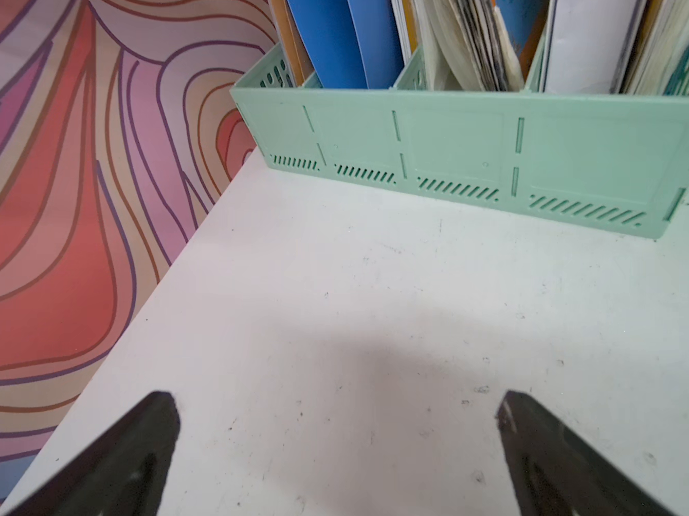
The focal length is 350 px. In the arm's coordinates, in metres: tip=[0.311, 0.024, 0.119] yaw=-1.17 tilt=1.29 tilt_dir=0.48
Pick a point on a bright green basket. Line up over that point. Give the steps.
Bright green basket: pixel (596, 161)
Going straight down, the gripper lands at: (392, 494)
Offset right in the picture ≈ 0.140 m
Offset up in the picture ≈ 0.128 m
Picture right, in the arm's axes = (cos(yaw), sin(yaw)) = (cos(-1.17), sin(-1.17)) = (0.390, -0.921)
Picture up, in the arm's axes = (-sin(yaw), cos(yaw)) = (0.921, 0.390)
Move = offset right × picture right + offset up × picture up = 0.140 × (0.390, -0.921) + 0.128 × (0.921, 0.390) = (0.172, -0.079) m
Target = tip + move = (0.311, 0.024) + (0.172, -0.079) = (0.483, -0.055) m
Distance to move = √(0.172² + (-0.079)²) = 0.189 m
Lined up before moving (within 0.02 m)? 0.189 ≥ 0.02, so no
